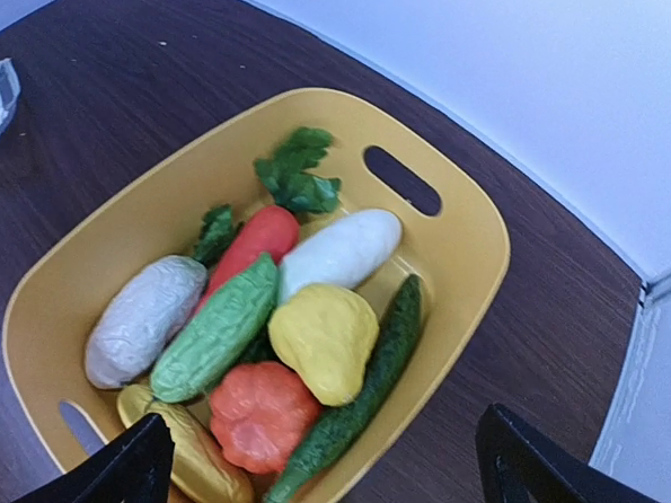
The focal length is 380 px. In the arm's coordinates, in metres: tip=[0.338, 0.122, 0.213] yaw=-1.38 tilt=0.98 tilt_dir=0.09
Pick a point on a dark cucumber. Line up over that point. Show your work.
Dark cucumber: at (338, 426)
Spot straight below the gripper: (290, 439)
Gap right in the image ≈ 0.027 m
Gap up in the image ≈ 0.007 m
Image right, in the arm's axes = (cos(yaw), sin(yaw)) = (cos(-1.38), sin(-1.38)) = (0.190, -0.982)
Image up, in the arm's axes = (-sin(yaw), cos(yaw)) = (0.982, 0.190)
Move = gap right · image right + gap up · image up = 0.027 · (0.190, -0.982) + 0.007 · (0.982, 0.190) = (0.012, -0.025) m
New position = tip + move = (0.338, 0.122) + (0.012, -0.025) = (0.350, 0.097) m
Length of the move = √(0.012² + (-0.025)²) = 0.028 m
Lined up to begin with (within 0.02 m)? 0.028 ≥ 0.02, so no
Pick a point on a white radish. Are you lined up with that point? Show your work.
White radish: at (351, 248)
Spot straight below the gripper: (290, 439)
Gap right in the image ≈ 0.043 m
Gap up in the image ≈ 0.136 m
Image right, in the arm's axes = (cos(yaw), sin(yaw)) = (cos(-1.38), sin(-1.38)) = (0.190, -0.982)
Image up, in the arm's axes = (-sin(yaw), cos(yaw)) = (0.982, 0.190)
Move = gap right · image right + gap up · image up = 0.043 · (0.190, -0.982) + 0.136 · (0.982, 0.190) = (0.142, -0.016) m
New position = tip + move = (0.338, 0.122) + (0.142, -0.016) = (0.480, 0.106) m
Length of the move = √(0.142² + (-0.016)²) = 0.143 m
Lined up (within 0.02 m)? 0.143 ≥ 0.02, so no
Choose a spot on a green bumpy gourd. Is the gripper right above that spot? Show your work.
Green bumpy gourd: at (203, 351)
Spot straight below the gripper: (290, 439)
Gap right in the image ≈ -0.057 m
Gap up in the image ≈ 0.054 m
Image right, in the arm's axes = (cos(yaw), sin(yaw)) = (cos(-1.38), sin(-1.38)) = (0.190, -0.982)
Image up, in the arm's axes = (-sin(yaw), cos(yaw)) = (0.982, 0.190)
Move = gap right · image right + gap up · image up = -0.057 · (0.190, -0.982) + 0.054 · (0.982, 0.190) = (0.042, 0.066) m
New position = tip + move = (0.338, 0.122) + (0.042, 0.066) = (0.380, 0.188) m
Length of the move = √(0.042² + 0.066²) = 0.078 m
Lined up (within 0.02 m)? 0.078 ≥ 0.02, so no
